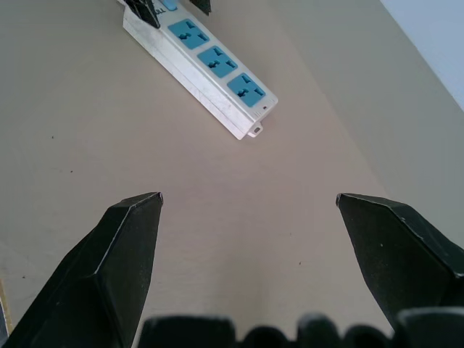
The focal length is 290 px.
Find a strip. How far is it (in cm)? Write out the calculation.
Position in the image: (206, 61)
Endpoints: (181, 82), (220, 42)
Span in pixels = sqrt((220 - 181)**2 + (82 - 42)**2) = 56 px
True span ~ 5.9 cm
Distance from the camera = focal length * true span / span in pixels = 290 * 5.9 / 56 = 30.6 cm
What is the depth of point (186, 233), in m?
0.241
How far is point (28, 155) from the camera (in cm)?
21.0
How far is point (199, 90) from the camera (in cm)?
28.8
